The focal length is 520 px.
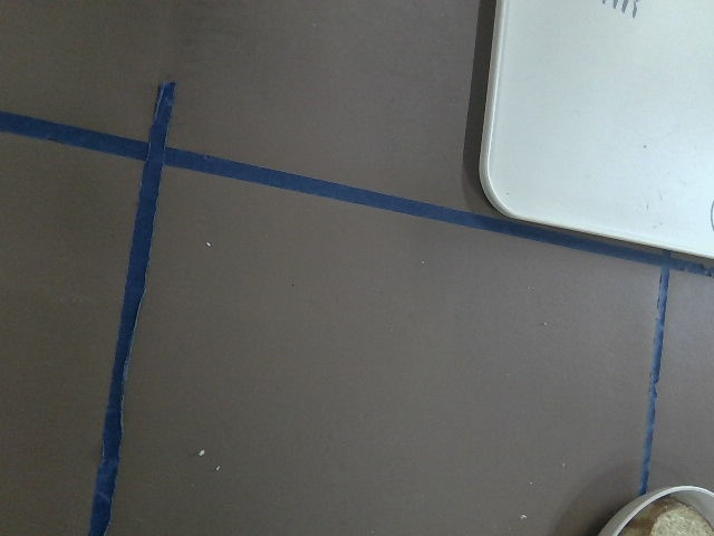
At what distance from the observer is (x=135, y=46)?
272mm

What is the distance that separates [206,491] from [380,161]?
0.22 metres

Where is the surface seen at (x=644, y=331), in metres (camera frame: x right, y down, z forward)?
(0.234, 0.049, 0.423)

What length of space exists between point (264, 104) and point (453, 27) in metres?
0.14

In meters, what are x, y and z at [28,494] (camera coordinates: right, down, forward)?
(-0.162, 0.110, 0.254)

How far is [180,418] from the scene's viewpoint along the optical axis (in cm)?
28.2

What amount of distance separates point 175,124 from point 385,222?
13.5 cm

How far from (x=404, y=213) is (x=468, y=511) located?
20.8cm

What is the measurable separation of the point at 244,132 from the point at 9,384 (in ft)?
0.58

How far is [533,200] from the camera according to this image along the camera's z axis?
37.0cm

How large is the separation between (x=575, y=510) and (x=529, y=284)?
17.9 cm

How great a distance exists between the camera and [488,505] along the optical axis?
362mm

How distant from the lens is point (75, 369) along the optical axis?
0.859ft

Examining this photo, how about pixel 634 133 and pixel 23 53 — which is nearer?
pixel 23 53

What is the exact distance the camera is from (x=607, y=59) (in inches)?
15.71

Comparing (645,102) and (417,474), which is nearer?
(417,474)

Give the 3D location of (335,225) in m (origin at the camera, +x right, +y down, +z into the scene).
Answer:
(-0.014, -0.028, 0.316)

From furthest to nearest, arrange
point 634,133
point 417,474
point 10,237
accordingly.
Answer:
point 634,133 > point 417,474 > point 10,237

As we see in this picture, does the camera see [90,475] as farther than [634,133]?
No

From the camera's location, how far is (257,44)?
297mm

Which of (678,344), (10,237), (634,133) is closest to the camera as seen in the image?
(10,237)

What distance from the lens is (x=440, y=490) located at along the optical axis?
1.137ft

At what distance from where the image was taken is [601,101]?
397 millimetres
